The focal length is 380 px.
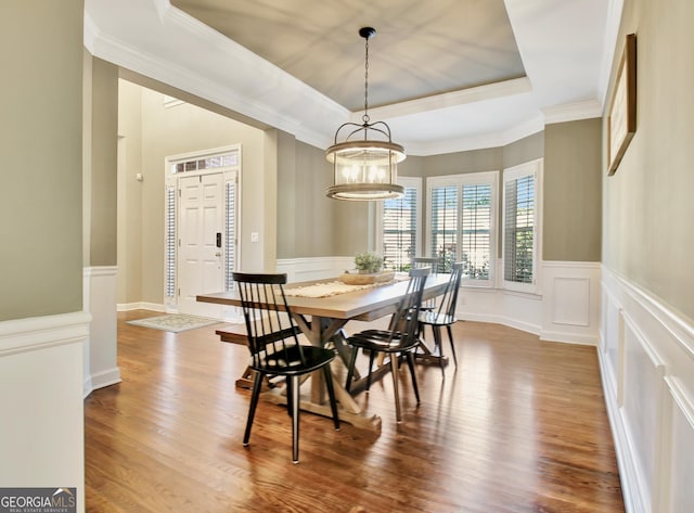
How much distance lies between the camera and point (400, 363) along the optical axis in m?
3.53

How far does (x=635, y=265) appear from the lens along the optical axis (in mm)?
1749

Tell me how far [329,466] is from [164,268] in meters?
5.28

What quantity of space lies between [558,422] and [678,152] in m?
1.98

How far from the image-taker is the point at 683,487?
3.05ft

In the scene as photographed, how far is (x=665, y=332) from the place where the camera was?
1101 mm

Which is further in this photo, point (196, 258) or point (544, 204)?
point (196, 258)

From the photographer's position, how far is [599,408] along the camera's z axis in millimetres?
2641

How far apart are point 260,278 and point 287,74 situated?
2.86 m

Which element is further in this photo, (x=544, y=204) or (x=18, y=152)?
(x=544, y=204)

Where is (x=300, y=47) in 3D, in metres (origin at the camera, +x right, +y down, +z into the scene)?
(-0.42, -1.92, 3.50)

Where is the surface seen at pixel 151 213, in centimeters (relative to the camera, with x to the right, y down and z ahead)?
(-327, -73, 640)

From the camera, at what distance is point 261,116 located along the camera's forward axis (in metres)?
4.56

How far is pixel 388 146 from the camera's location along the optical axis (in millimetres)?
2926

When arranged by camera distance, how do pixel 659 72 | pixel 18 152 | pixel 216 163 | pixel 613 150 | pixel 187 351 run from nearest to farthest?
pixel 18 152
pixel 659 72
pixel 613 150
pixel 187 351
pixel 216 163

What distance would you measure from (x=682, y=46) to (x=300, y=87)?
12.4 feet

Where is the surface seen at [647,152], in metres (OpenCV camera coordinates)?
(1.18, -0.41, 1.50)

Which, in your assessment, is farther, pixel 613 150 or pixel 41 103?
pixel 613 150

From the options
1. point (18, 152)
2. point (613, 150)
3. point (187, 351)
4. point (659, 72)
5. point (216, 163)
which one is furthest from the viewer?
point (216, 163)

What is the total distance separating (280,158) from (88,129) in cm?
234

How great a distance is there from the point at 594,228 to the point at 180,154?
228 inches

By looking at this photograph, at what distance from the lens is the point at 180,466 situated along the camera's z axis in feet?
6.29

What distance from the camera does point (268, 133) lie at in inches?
193
